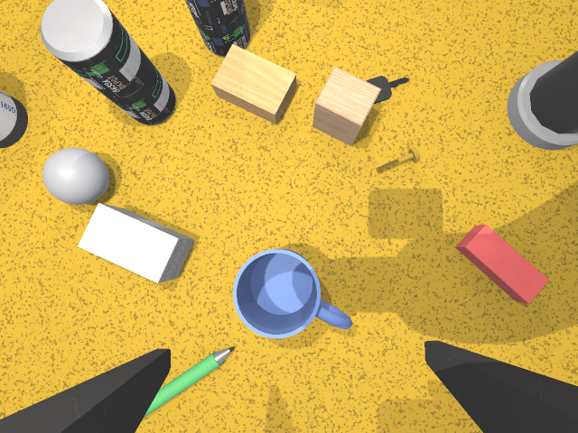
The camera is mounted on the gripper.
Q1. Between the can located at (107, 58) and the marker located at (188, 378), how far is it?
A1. about 290 mm

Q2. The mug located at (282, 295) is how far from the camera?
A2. about 345 mm

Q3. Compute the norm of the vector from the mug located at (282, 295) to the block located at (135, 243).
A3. about 150 mm

